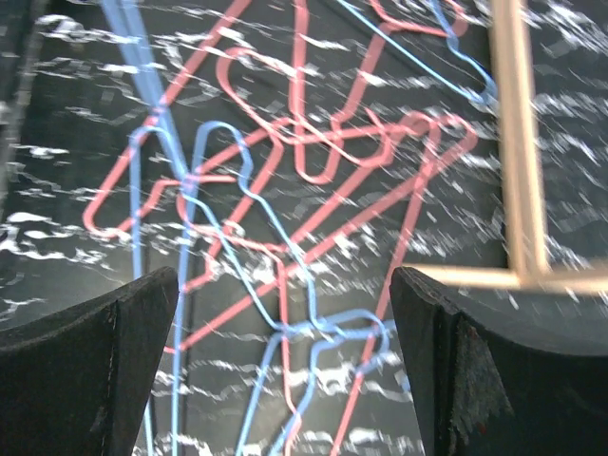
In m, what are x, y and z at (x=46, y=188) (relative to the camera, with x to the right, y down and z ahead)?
(-0.237, -0.039, 0.338)

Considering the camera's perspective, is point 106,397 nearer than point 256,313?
Yes

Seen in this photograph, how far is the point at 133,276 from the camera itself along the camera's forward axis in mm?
336

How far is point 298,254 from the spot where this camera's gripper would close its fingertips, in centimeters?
21.6

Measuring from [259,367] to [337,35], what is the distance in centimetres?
36.6

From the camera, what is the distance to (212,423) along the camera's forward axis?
32.3 centimetres

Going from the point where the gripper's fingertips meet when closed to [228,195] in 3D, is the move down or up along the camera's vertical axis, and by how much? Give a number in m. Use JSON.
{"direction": "up", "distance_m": 0.052}

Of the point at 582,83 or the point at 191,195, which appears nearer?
the point at 191,195

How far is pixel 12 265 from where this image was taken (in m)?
0.321

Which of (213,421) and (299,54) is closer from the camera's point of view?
(213,421)

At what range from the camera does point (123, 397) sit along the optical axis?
0.101m

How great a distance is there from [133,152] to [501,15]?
45.2 cm

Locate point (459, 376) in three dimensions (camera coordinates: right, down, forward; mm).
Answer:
(38, 35, 91)

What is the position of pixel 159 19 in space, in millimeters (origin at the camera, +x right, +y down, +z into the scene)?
(-154, -224, 391)

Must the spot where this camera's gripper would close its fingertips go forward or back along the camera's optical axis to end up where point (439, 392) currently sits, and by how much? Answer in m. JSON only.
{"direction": "back", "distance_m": 0.047}

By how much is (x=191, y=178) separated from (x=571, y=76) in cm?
48.6

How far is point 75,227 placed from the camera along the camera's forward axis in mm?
336

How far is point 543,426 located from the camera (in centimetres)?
6.4

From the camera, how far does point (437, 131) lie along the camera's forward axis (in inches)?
16.57

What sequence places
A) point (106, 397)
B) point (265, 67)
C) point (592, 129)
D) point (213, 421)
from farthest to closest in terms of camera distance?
point (592, 129)
point (265, 67)
point (213, 421)
point (106, 397)

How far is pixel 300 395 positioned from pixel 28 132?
0.352 metres

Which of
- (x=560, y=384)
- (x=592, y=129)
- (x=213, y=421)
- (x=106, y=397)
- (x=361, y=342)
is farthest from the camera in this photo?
(x=592, y=129)

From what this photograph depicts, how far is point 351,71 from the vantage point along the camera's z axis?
417 mm

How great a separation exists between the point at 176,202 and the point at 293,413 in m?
0.223

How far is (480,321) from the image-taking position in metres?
0.088

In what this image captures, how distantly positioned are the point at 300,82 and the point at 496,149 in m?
0.237

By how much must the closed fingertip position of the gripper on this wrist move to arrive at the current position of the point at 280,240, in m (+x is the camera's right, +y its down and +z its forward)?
(-0.015, -0.008, 0.216)
